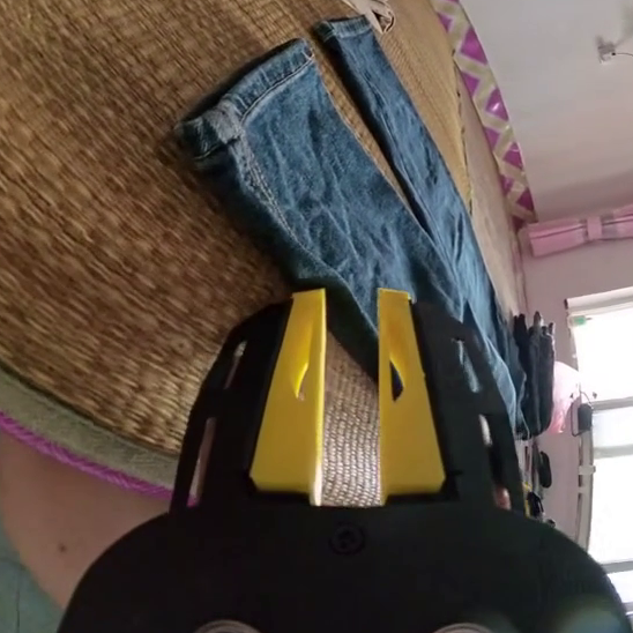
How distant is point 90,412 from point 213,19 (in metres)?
0.266

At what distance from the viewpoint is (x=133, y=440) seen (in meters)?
0.125

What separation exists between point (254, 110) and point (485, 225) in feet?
3.472

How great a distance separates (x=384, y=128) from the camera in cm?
34.2

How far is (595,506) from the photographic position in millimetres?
1397

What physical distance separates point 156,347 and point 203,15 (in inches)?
9.20

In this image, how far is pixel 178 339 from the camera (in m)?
0.148

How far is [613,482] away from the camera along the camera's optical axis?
54.56 inches

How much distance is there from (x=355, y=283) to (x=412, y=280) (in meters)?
0.131

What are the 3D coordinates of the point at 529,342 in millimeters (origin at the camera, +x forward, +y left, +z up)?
(1087, -816, -115)

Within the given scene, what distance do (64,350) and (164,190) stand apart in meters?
0.091

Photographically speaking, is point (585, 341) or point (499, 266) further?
point (585, 341)

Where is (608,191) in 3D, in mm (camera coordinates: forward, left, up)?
(1898, -2442, 1020)

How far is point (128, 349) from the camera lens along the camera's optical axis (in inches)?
4.99

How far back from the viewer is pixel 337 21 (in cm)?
31.0

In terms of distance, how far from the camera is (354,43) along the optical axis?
333 mm

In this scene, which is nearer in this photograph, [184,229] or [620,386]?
[184,229]

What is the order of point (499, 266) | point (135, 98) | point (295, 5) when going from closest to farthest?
point (135, 98) < point (295, 5) < point (499, 266)

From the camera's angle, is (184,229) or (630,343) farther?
(630,343)

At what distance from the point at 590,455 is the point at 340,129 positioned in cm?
240.0

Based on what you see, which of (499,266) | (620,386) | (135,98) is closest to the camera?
(135,98)

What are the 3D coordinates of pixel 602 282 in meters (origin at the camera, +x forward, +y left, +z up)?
(1.884, -2.190, 0.219)

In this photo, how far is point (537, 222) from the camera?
96.32 inches
